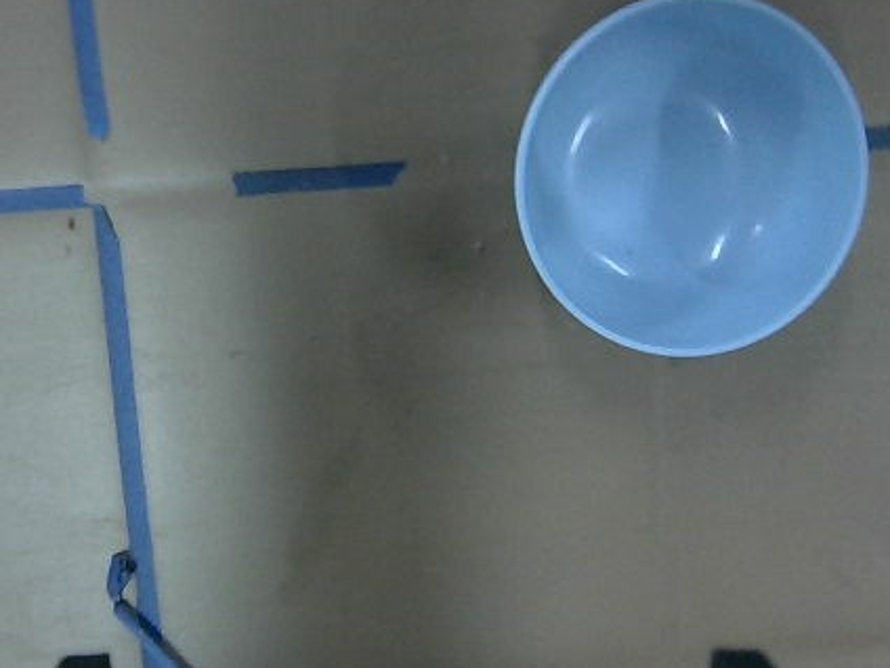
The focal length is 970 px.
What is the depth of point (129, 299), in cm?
41.6
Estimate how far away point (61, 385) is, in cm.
42.1
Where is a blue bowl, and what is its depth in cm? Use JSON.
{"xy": [691, 173], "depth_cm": 40.8}
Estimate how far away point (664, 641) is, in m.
0.451
